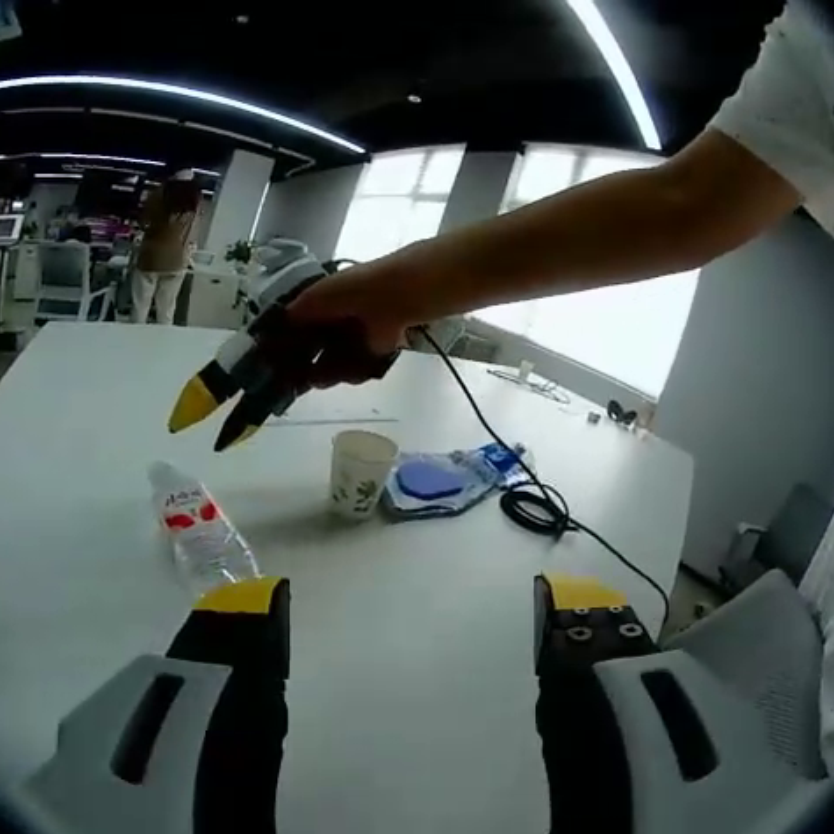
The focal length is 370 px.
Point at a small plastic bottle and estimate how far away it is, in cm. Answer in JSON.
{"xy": [213, 553], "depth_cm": 21.2}
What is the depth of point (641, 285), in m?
2.094
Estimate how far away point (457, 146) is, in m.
3.109
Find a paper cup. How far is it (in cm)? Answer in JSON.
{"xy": [364, 474], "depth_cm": 36.1}
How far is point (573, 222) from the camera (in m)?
0.210
